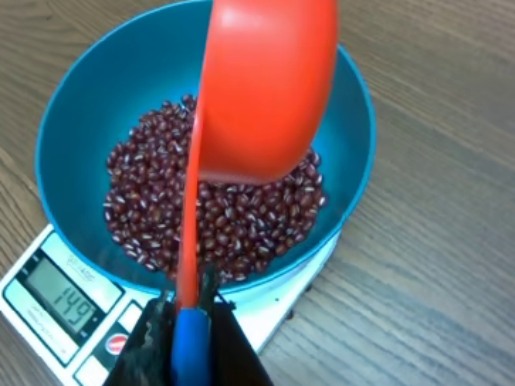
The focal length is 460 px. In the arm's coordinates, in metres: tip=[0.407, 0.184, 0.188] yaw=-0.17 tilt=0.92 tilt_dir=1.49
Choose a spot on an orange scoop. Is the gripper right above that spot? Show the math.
Orange scoop: at (273, 23)
Spot straight below the gripper: (243, 373)
Error right in the image ≈ 0.019 m
Error up in the image ≈ 0.061 m
Image right, in the arm's axes = (cos(yaw), sin(yaw)) = (cos(-0.17), sin(-0.17)) = (0.986, -0.169)
Image up, in the arm's axes = (-sin(yaw), cos(yaw)) = (0.169, 0.986)
Move = error right · image right + error up · image up = 0.019 · (0.986, -0.169) + 0.061 · (0.169, 0.986) = (0.029, 0.057) m
Target = tip + move = (0.407, 0.184) + (0.029, 0.057) = (0.436, 0.241) m
Length of the move = √(0.029² + 0.057²) = 0.064 m
Lined up (within 0.02 m)? 0.064 ≥ 0.02, so no
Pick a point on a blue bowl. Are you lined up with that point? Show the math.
Blue bowl: at (135, 71)
Spot straight below the gripper: (243, 373)
Error right in the image ≈ -0.058 m
Error up in the image ≈ 0.168 m
Image right, in the arm's axes = (cos(yaw), sin(yaw)) = (cos(-0.17), sin(-0.17)) = (0.986, -0.169)
Image up, in the arm's axes = (-sin(yaw), cos(yaw)) = (0.169, 0.986)
Move = error right · image right + error up · image up = -0.058 · (0.986, -0.169) + 0.168 · (0.169, 0.986) = (-0.029, 0.175) m
Target = tip + move = (0.407, 0.184) + (-0.029, 0.175) = (0.378, 0.359) m
Length of the move = √((-0.029)² + 0.175²) = 0.177 m
Lined up (within 0.02 m)? 0.177 ≥ 0.02, so no
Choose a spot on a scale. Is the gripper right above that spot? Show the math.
Scale: at (68, 308)
Spot straight below the gripper: (243, 373)
Error right in the image ≈ -0.107 m
Error up in the image ≈ 0.036 m
Image right, in the arm's axes = (cos(yaw), sin(yaw)) = (cos(-0.17), sin(-0.17)) = (0.986, -0.169)
Image up, in the arm's axes = (-sin(yaw), cos(yaw)) = (0.169, 0.986)
Move = error right · image right + error up · image up = -0.107 · (0.986, -0.169) + 0.036 · (0.169, 0.986) = (-0.099, 0.054) m
Target = tip + move = (0.407, 0.184) + (-0.099, 0.054) = (0.308, 0.238) m
Length of the move = √((-0.099)² + 0.054²) = 0.113 m
Lined up (within 0.02 m)? 0.113 ≥ 0.02, so no
